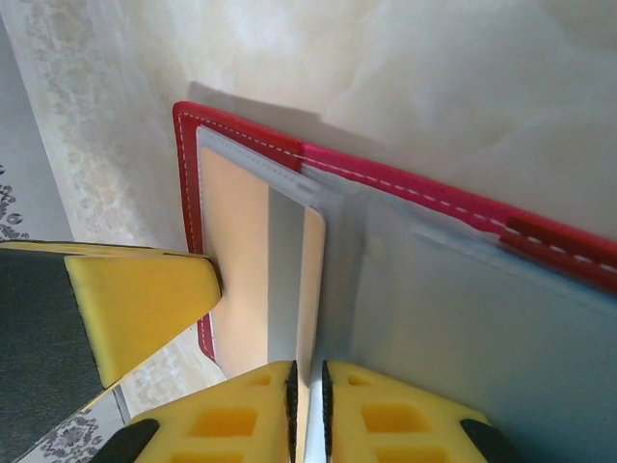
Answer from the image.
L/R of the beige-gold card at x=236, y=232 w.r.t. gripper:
Left
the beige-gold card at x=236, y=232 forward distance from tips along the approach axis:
3 cm
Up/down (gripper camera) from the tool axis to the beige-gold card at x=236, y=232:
Up
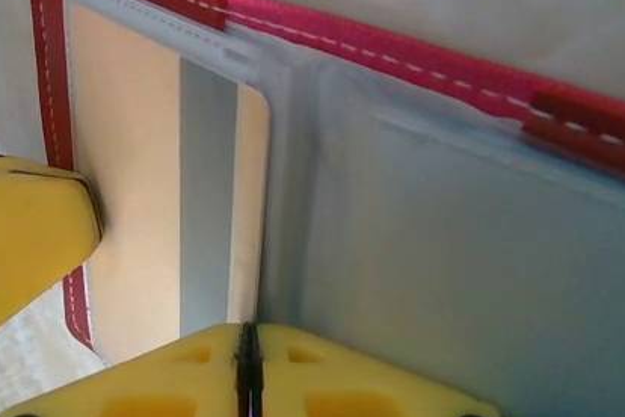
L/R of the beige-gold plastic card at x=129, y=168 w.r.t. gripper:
Left
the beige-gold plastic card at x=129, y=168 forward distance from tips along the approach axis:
3 cm
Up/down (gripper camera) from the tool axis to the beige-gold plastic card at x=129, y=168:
Up
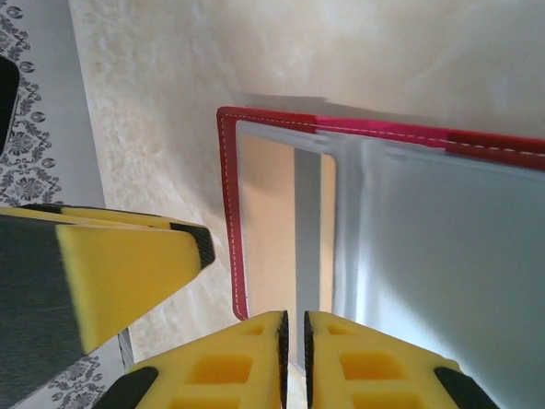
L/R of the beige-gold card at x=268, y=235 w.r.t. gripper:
Left
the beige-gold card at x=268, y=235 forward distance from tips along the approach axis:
6 cm
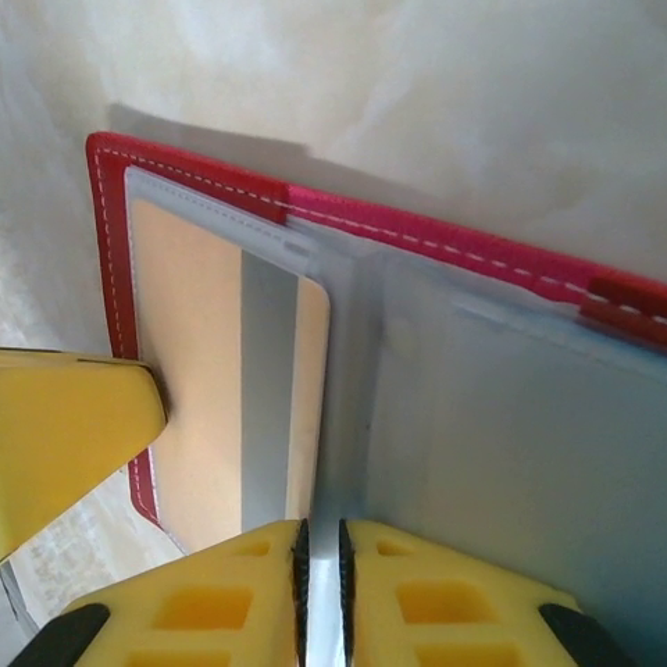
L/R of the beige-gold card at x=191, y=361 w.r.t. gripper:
Left
